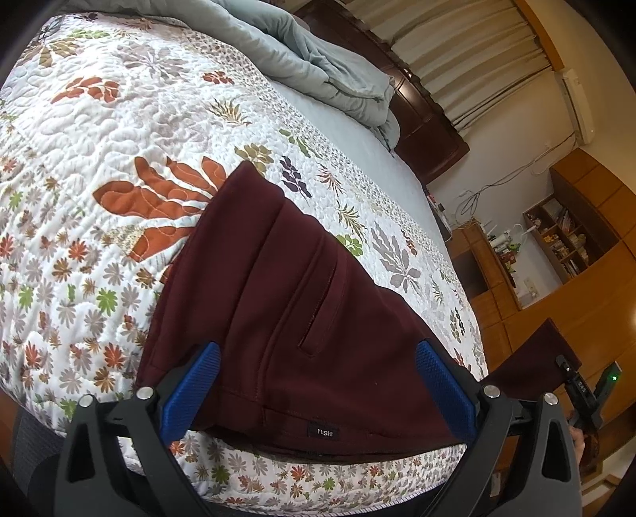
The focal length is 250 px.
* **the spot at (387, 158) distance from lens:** 116.0 centimeters.
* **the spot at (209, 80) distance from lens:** 30.5 centimeters.
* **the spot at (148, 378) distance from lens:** 9.0 centimeters.
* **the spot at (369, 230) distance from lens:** 47.7 centimeters.
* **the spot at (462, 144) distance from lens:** 158.6 centimeters.
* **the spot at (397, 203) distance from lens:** 80.3 centimeters.
